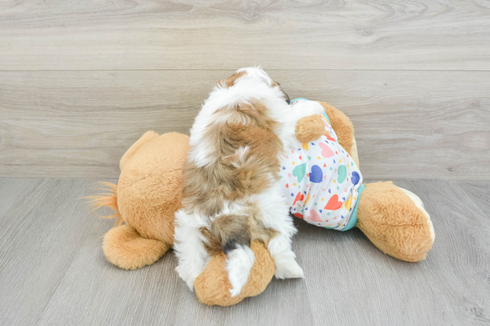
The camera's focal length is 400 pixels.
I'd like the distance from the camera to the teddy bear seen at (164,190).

The depth is 0.479 m.

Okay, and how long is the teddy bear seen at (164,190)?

I'd put the teddy bear seen at (164,190) at 0.400 m.

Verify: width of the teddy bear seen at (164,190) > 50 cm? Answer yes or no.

no

